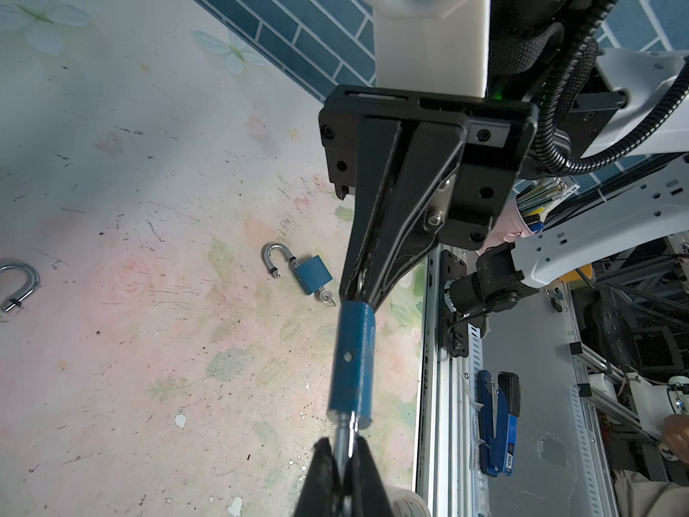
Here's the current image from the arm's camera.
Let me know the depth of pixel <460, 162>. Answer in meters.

0.125 meters

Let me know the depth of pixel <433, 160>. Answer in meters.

0.121 meters

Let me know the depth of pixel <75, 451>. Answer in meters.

0.219 meters

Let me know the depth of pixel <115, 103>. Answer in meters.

0.352 meters

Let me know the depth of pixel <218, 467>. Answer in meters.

0.265 meters

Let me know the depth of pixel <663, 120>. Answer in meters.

0.180 meters

